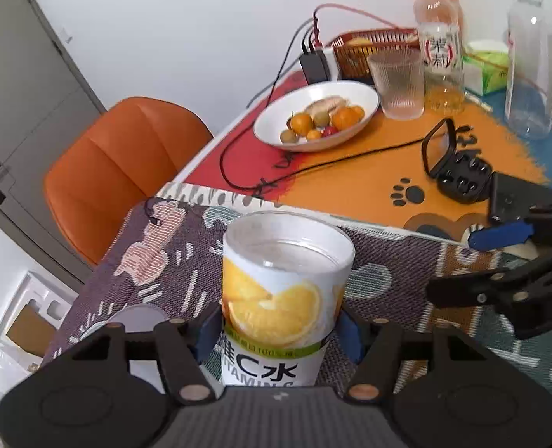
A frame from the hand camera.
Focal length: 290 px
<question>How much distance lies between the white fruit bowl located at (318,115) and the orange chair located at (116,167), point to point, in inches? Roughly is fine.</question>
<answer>The distance is about 21in.</answer>
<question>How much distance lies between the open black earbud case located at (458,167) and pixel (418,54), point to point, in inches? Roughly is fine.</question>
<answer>The distance is about 7in.</answer>
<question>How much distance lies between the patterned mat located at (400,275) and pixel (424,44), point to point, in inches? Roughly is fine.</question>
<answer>The distance is about 13in.</answer>
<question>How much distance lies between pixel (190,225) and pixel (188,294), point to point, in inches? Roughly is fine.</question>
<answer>The distance is about 4in.</answer>
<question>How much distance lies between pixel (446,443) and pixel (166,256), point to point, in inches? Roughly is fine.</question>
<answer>The distance is about 14in.</answer>
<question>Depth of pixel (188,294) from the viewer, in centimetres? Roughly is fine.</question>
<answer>Somewhere near 31cm.</answer>
